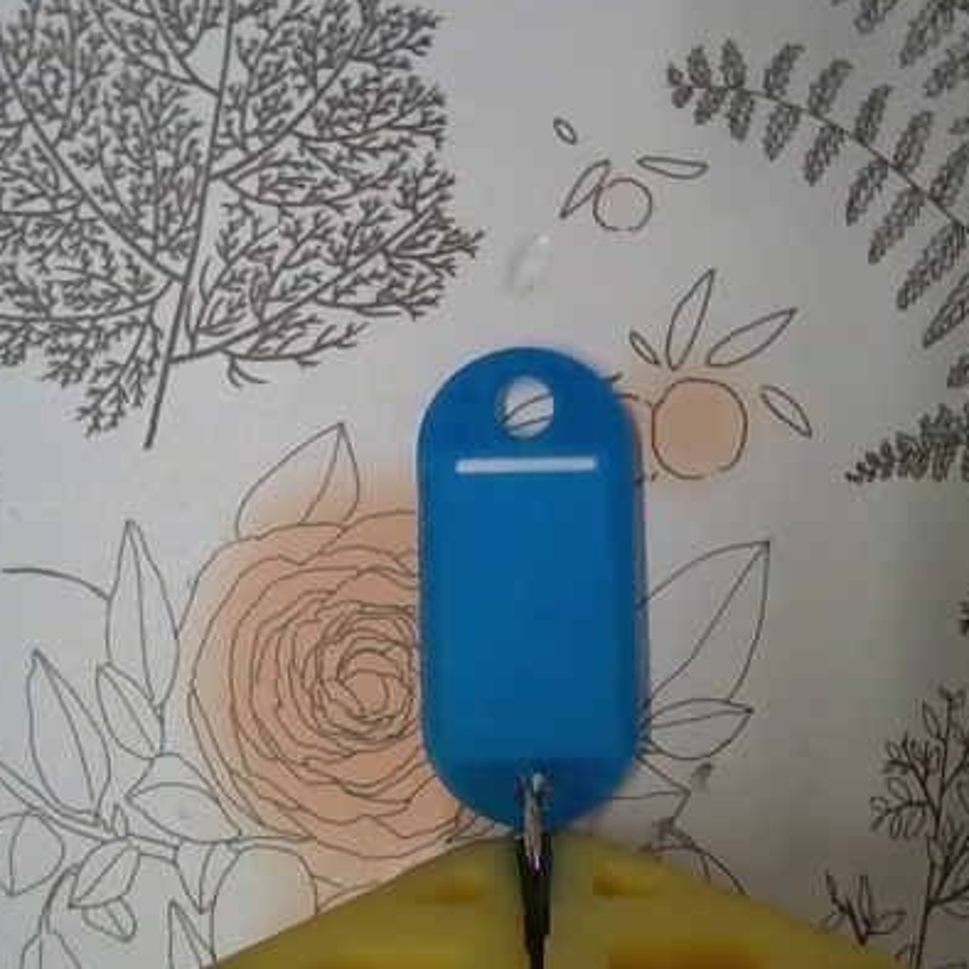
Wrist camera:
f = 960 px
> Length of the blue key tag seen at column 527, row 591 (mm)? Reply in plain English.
In real life, the blue key tag seen at column 527, row 591 is about 43 mm long.
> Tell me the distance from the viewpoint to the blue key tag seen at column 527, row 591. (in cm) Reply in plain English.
Along the camera's viewing axis, the blue key tag seen at column 527, row 591 is 10 cm out.
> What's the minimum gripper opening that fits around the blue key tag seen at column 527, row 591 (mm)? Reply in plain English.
The blue key tag seen at column 527, row 591 is approximately 22 mm in width.
